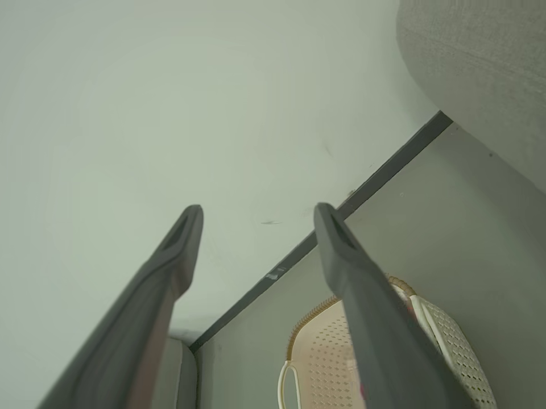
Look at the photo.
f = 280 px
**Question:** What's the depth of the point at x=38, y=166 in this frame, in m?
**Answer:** It's roughly 0.563 metres from the lens.

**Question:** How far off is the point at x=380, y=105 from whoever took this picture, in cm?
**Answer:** Looks like 56.1 centimetres.

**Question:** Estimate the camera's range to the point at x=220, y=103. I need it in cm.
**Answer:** It's about 51.9 centimetres away.

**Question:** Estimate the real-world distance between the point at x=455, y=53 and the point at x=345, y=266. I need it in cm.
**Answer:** approx 25.4 centimetres

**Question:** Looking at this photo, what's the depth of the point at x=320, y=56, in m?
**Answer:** Roughly 0.482 metres from the viewpoint.

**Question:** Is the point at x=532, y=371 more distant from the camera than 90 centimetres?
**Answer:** no

